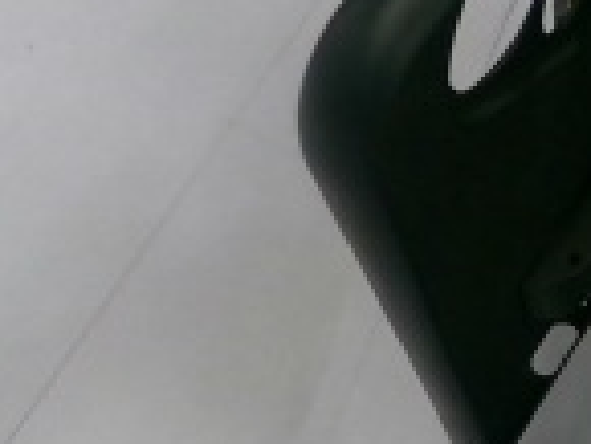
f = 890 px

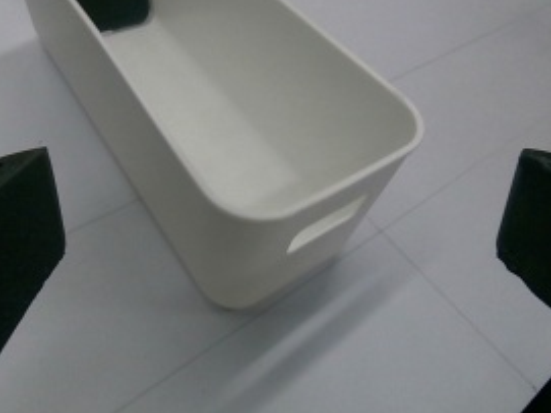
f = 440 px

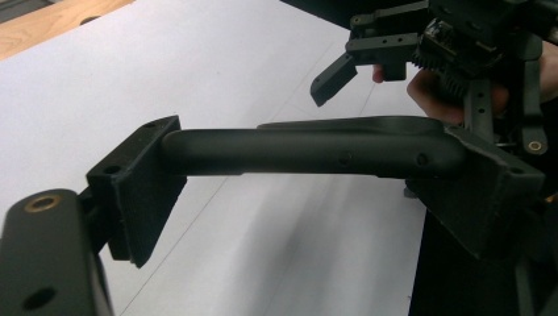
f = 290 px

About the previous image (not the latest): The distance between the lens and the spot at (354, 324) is 8.9 inches.
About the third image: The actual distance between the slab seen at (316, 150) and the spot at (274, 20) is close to 18.6 inches.
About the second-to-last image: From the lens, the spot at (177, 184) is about 6.5 inches away.
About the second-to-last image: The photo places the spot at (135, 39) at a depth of 12.9 inches.
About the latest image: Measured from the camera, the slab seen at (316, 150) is 3.3 inches away.
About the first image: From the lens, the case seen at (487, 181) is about 6.0 inches away.
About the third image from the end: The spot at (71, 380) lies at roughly 11.5 inches from the camera.
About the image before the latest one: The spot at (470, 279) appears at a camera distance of 9.9 inches.
